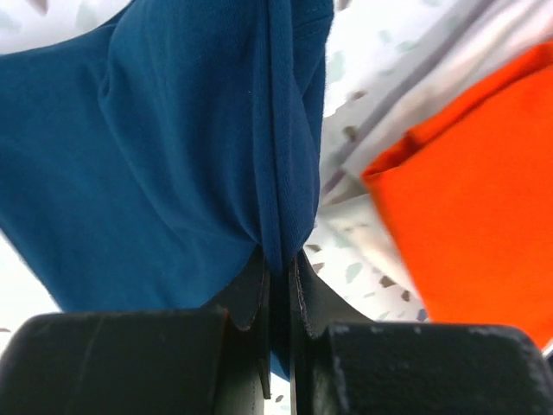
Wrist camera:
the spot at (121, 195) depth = 0.205 m.
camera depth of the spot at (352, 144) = 0.241 m.
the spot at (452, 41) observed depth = 0.227 m.
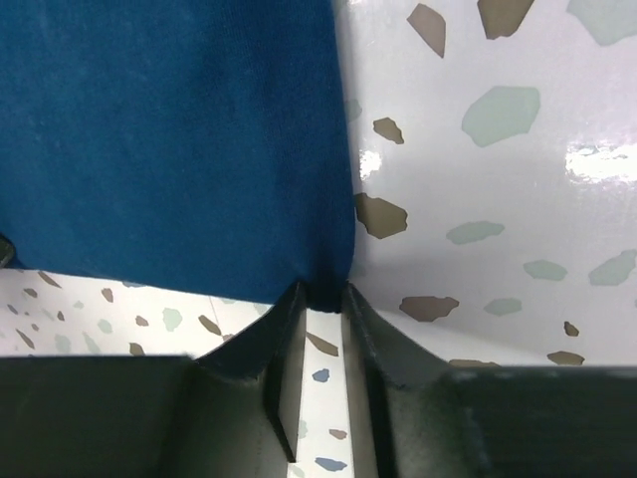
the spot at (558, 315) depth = 0.123 m.
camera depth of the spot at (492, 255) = 0.122 m.
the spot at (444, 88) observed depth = 0.105 m.
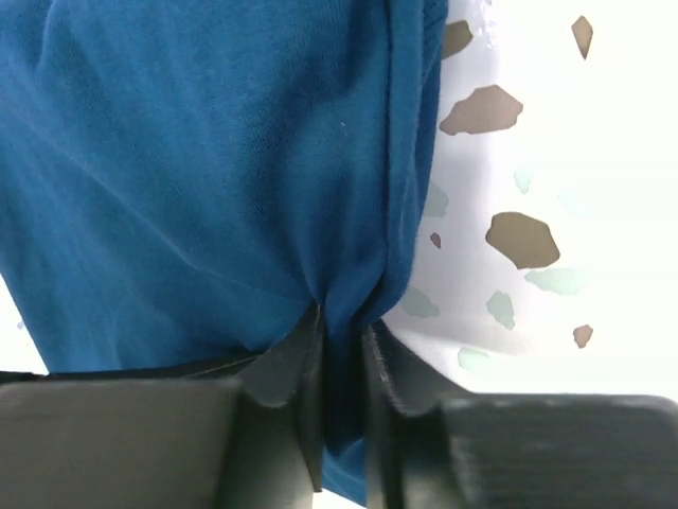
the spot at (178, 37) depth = 0.117 m.
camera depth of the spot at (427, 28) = 0.100 m.
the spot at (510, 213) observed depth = 0.118 m.
